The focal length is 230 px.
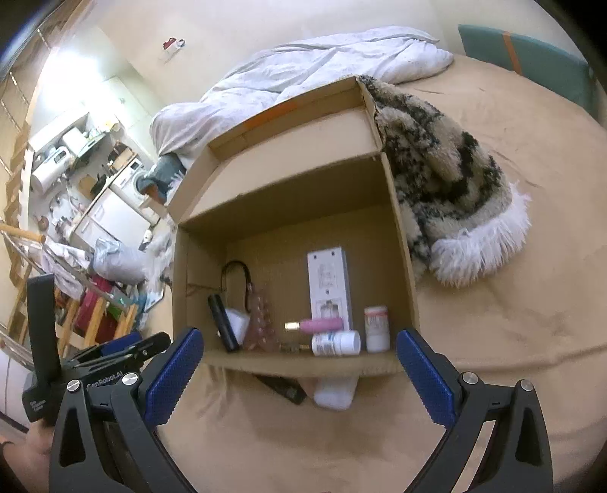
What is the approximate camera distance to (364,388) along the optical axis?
0.707ft

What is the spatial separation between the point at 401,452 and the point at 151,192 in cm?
73.3

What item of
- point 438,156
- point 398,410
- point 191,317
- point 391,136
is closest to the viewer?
point 398,410

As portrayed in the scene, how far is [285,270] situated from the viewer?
316 millimetres

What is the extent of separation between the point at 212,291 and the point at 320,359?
0.649 feet

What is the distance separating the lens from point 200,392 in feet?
0.983

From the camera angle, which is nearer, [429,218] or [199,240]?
[429,218]

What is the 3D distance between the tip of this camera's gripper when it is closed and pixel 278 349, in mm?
183

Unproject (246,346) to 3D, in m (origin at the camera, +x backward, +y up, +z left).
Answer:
(-0.308, -0.117, 0.078)

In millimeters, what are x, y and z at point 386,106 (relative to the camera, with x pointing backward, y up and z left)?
(-245, 208, -112)

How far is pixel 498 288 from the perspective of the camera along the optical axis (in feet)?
0.641

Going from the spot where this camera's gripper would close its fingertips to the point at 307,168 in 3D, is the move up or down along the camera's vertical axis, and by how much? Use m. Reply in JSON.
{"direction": "up", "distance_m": 0.126}

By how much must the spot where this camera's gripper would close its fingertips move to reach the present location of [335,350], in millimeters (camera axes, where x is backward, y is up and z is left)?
(-91, -51, -32)

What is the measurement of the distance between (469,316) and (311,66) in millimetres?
1129

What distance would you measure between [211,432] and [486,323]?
378 millimetres

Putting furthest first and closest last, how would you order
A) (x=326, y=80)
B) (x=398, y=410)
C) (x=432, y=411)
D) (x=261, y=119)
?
(x=326, y=80)
(x=261, y=119)
(x=398, y=410)
(x=432, y=411)

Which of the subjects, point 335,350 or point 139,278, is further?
point 139,278

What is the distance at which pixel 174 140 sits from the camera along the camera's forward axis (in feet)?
1.732

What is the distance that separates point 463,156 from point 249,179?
0.852 ft

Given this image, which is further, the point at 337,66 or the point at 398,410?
the point at 337,66

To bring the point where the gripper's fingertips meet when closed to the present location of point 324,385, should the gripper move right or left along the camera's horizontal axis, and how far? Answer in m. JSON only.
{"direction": "right", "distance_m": 0.023}

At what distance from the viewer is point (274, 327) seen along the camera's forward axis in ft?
0.998

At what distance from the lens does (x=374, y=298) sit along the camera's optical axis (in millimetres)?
254

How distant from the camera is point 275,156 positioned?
0.268m

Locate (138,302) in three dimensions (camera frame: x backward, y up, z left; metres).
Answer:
(-1.421, -0.291, 1.223)

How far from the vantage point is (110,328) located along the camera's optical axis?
130.4 centimetres

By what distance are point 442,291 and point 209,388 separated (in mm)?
346
